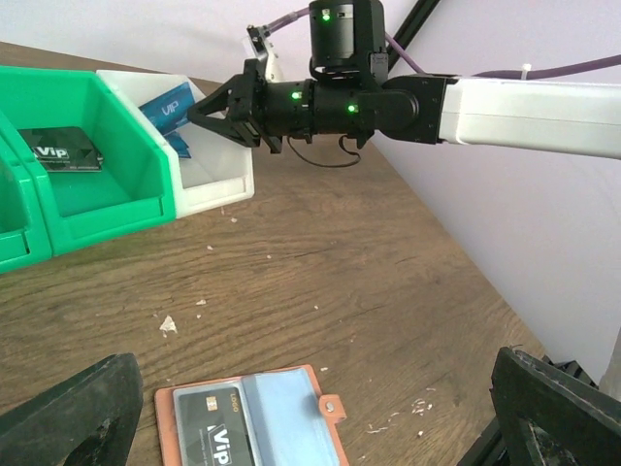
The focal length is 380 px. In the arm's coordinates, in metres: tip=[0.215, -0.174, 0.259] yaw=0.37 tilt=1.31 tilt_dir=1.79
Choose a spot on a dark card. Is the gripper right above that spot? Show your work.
Dark card: pixel (212, 427)
Spot straight below the gripper: below the image
Error right in the image ≈ 0.037 m
Error up in the image ≈ 0.074 m
Image right, in the arm's axes = (cos(yaw), sin(yaw)) = (cos(0.37), sin(0.37)) = (0.932, 0.362)
Image up, in the arm's axes = (-sin(yaw), cos(yaw)) = (-0.362, 0.932)
Move = error right * image right + error up * image up = 0.037 * (0.932, 0.362) + 0.074 * (-0.362, 0.932) = (0.008, 0.082) m
New position = tip + move = (0.215, -0.174) + (0.008, 0.082) = (0.223, -0.092) m
Length of the move = sqrt(0.008^2 + 0.082^2) = 0.082 m
Lined up (within 0.02 m)? 0.082 >= 0.02, so no
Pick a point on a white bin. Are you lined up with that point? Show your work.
White bin: pixel (218, 186)
Spot straight below the gripper: below the image
Error right in the image ≈ -0.019 m
Error up in the image ≈ 0.318 m
Image right, in the arm's axes = (cos(yaw), sin(yaw)) = (cos(0.37), sin(0.37)) = (0.932, 0.362)
Image up, in the arm's axes = (-sin(yaw), cos(yaw)) = (-0.362, 0.932)
Move = error right * image right + error up * image up = -0.019 * (0.932, 0.362) + 0.318 * (-0.362, 0.932) = (-0.133, 0.289) m
New position = tip + move = (0.215, -0.174) + (-0.133, 0.289) = (0.082, 0.115) m
Length of the move = sqrt((-0.133)^2 + 0.289^2) = 0.318 m
Lined up (within 0.02 m)? 0.318 >= 0.02, so no
